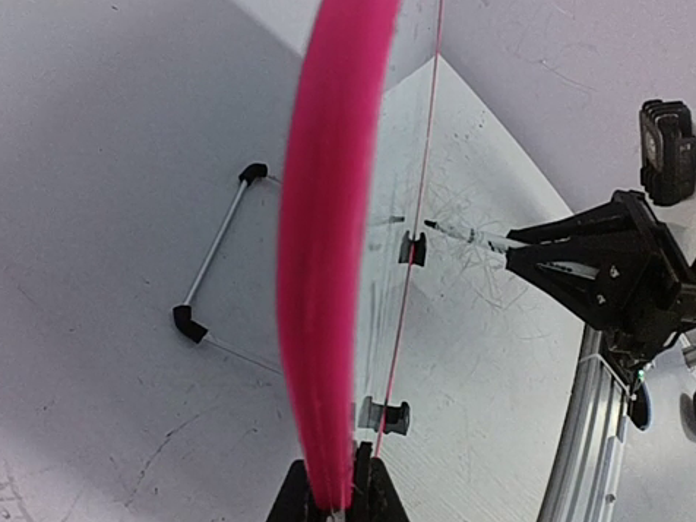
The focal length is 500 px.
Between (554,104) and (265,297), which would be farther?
(554,104)

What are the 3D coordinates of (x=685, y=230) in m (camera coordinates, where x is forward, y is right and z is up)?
(0.239, 0.192, 0.014)

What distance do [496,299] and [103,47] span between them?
44.6 cm

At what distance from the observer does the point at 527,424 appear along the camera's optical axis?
44.7 centimetres

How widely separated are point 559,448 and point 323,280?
51.1 centimetres

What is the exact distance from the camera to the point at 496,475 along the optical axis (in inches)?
15.49

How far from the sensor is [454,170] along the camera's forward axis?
57.6 centimetres

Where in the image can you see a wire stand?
(215, 253)

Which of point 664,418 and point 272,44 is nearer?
point 272,44

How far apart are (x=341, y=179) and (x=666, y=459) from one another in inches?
31.28

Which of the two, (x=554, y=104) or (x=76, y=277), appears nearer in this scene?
(x=76, y=277)

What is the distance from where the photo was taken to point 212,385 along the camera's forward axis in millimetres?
291

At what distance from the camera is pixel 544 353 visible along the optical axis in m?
0.518

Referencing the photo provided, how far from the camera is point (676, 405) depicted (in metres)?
0.696

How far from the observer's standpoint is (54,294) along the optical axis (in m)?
0.254

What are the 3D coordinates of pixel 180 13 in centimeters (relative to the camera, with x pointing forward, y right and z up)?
(42.1, -16.3, 23.7)

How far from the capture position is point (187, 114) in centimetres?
37.3

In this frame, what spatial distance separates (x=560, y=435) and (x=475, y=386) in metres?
0.137
